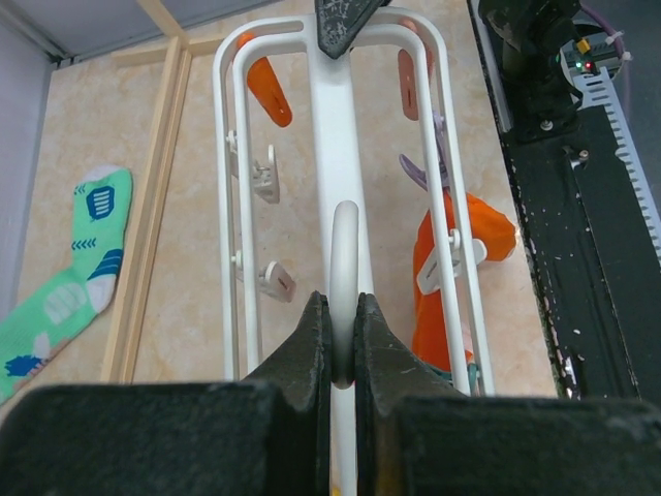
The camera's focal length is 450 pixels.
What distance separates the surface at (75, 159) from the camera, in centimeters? 72.0 centimeters
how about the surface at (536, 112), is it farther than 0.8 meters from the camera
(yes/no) No
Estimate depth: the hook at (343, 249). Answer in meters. 0.131 meters
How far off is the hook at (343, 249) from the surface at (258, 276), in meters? 0.119 meters
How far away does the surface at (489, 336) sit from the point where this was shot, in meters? 0.464 meters
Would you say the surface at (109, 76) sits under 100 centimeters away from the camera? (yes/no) Yes
